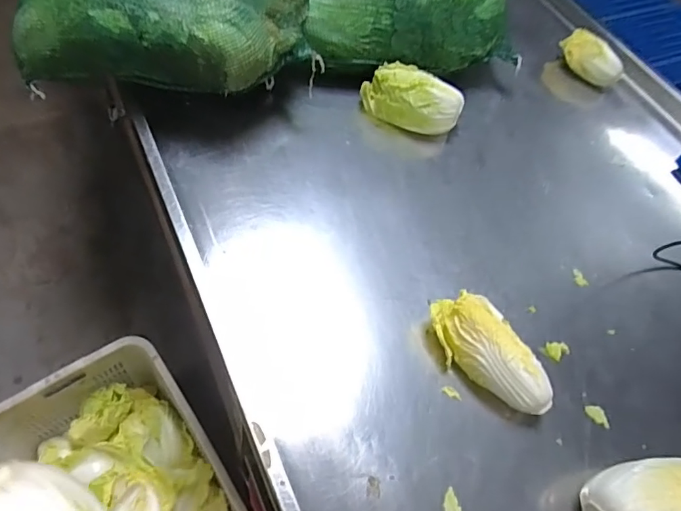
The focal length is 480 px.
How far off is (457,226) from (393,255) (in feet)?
0.417

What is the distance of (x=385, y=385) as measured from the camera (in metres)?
0.669

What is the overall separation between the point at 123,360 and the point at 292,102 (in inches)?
27.72

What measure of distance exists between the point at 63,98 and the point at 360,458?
60.57 inches

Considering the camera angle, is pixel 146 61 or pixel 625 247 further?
pixel 625 247

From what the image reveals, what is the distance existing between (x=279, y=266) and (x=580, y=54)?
2.373ft

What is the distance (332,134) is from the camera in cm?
86.5

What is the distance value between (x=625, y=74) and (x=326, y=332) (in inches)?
31.94

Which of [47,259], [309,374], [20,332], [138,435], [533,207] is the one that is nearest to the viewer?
[309,374]

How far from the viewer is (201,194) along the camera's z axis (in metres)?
0.751

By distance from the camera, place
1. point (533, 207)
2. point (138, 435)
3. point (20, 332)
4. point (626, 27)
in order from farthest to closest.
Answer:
point (626, 27) > point (20, 332) > point (138, 435) > point (533, 207)

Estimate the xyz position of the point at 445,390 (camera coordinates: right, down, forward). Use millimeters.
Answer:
(144, 187, 678)

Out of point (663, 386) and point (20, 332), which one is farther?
point (20, 332)

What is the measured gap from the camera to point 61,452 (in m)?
1.013

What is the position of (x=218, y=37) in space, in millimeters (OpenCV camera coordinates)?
(-178, -318, 681)

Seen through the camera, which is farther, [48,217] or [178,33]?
[48,217]

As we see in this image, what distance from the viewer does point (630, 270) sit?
2.619ft

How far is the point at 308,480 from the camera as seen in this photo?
58.2 centimetres

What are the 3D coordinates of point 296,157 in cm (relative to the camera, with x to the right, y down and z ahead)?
(-7.8, -17.1, 82.7)

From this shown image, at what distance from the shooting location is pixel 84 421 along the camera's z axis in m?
1.049

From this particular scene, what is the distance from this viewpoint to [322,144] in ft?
2.791

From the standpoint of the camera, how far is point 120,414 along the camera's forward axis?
1.092 m

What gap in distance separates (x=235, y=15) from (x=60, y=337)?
37.63 inches
